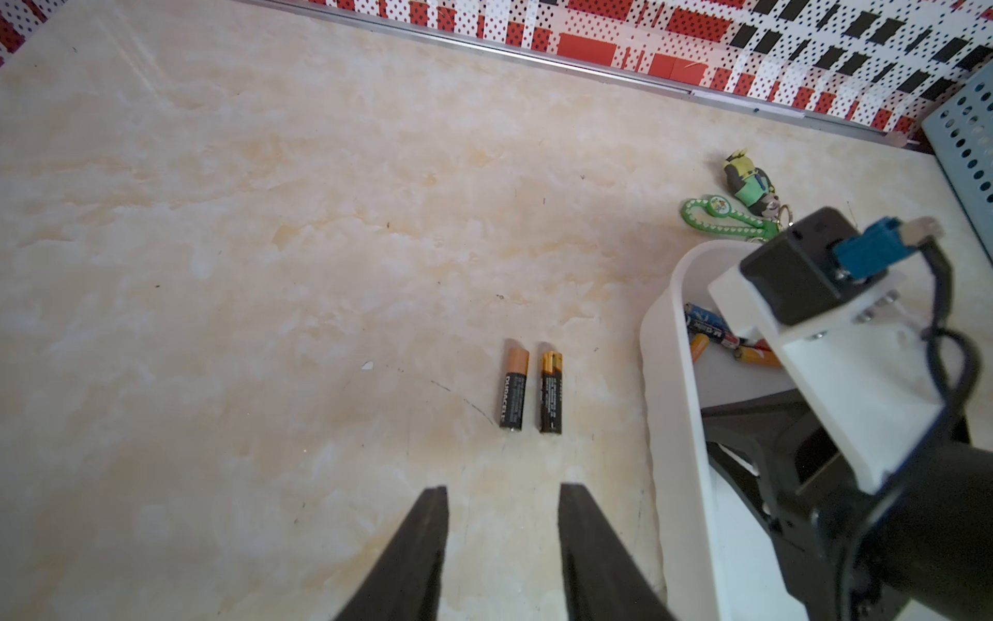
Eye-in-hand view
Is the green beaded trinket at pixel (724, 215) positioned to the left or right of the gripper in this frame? Right, I think.
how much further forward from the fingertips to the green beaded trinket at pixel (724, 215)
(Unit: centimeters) 25.6 cm or so.
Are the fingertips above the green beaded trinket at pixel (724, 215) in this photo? No.
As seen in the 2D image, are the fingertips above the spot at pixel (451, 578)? Yes.
